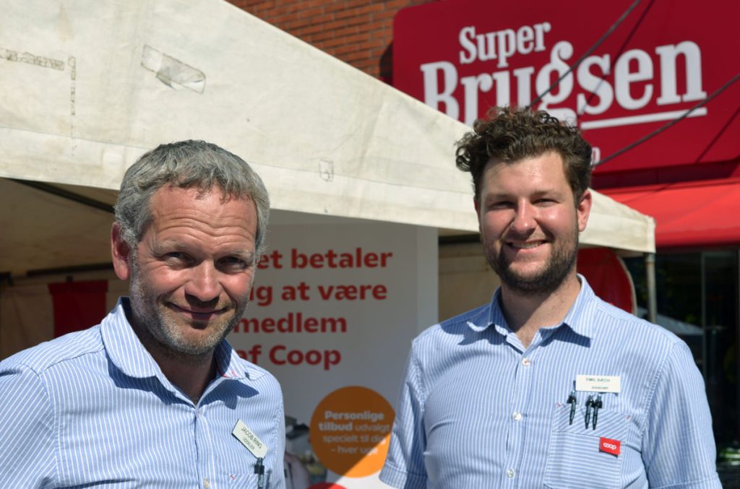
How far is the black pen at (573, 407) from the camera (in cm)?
190.7
